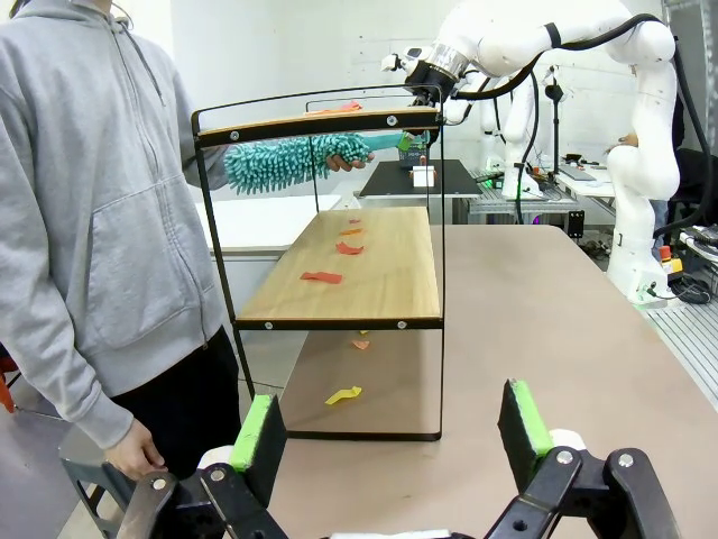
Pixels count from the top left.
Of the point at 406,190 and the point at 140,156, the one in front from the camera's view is the point at 140,156.
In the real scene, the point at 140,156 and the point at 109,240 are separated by 128 millimetres, point to point.
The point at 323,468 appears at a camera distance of 399 millimetres.
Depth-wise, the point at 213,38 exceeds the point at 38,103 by 1677 millimetres.
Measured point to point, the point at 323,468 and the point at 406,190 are 1775 millimetres apart.
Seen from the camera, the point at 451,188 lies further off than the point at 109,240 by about 1586 millimetres.
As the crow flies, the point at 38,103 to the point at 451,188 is 1918 millimetres.
